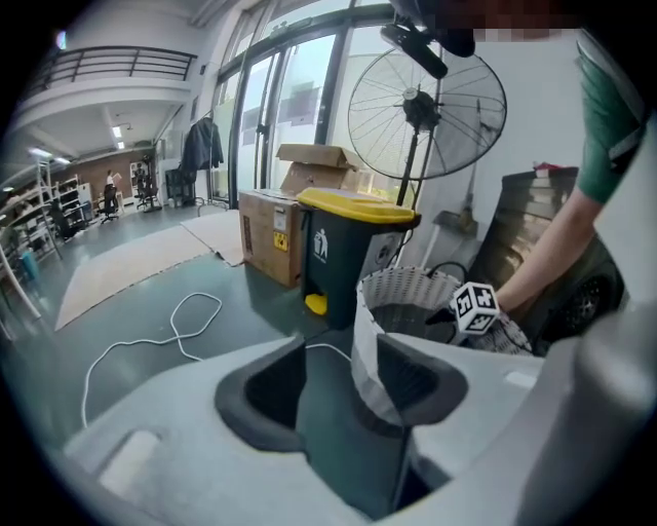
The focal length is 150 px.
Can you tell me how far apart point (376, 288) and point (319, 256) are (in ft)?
0.834

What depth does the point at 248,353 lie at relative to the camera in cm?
6.6

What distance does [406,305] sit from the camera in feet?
1.558

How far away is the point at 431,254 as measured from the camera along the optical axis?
2.539ft

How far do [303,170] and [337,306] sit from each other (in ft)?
2.969

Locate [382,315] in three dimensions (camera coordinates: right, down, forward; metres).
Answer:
(0.157, 0.174, 0.463)

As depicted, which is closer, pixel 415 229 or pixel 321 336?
pixel 321 336

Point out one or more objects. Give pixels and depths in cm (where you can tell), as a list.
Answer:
- basket (406,292): 45.6 cm
- standing fan (425,104)
- yellow-lidded bin (353,247): 44.9 cm

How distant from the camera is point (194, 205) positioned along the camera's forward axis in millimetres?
2199

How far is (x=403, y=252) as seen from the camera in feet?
3.310

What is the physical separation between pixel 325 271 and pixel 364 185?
0.940m

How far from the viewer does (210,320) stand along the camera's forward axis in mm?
556

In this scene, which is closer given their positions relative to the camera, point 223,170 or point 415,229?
point 415,229

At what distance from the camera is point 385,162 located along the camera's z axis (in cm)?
95.6

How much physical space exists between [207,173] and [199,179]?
19.3 cm

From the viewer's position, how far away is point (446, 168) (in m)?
0.696

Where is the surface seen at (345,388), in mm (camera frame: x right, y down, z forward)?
(42, 427, 430)

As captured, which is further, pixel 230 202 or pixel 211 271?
pixel 230 202
